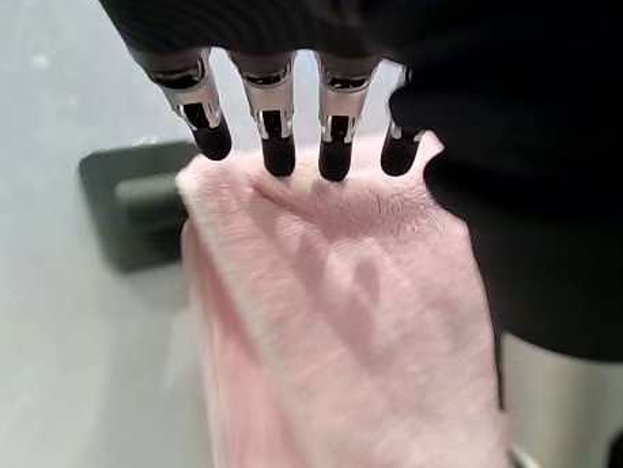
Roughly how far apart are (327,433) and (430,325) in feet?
0.256

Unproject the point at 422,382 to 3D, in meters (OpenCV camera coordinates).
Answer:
(0.056, 0.076, 0.215)

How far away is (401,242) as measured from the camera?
0.236 metres

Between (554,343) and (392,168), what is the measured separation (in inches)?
5.03

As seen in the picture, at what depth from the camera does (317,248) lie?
0.751ft

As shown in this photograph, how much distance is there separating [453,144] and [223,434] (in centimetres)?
18.0

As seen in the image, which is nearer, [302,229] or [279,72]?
[279,72]

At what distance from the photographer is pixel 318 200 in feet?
0.769

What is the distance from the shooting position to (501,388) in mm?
86

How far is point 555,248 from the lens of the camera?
0.055 m

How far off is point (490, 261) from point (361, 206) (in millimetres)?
169

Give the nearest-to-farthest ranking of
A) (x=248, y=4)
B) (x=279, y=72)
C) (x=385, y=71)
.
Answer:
(x=248, y=4)
(x=279, y=72)
(x=385, y=71)

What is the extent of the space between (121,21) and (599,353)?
102 millimetres

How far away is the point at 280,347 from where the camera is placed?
20.7cm

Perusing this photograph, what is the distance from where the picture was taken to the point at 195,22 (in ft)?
0.271

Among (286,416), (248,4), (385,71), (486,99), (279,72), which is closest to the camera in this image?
(486,99)

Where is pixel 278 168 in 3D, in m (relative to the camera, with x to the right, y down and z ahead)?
(-0.015, -0.029, 0.191)

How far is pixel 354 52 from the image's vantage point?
0.301 feet

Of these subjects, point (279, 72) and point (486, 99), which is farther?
point (279, 72)

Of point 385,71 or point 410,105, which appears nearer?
point 410,105

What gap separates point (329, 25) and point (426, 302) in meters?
0.180

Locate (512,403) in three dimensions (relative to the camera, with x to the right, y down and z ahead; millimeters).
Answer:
(39, 33, 81)

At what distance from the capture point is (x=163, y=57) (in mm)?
105
